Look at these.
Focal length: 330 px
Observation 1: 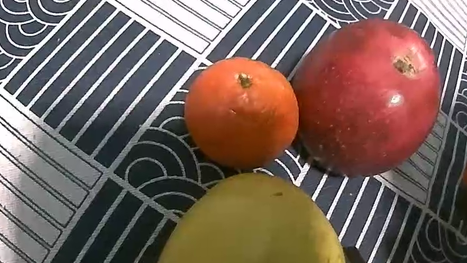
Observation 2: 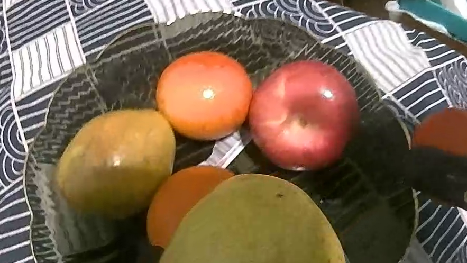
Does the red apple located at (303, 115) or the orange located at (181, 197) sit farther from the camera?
It would be the red apple.

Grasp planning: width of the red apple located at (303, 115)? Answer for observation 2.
Around 6.6 cm across.

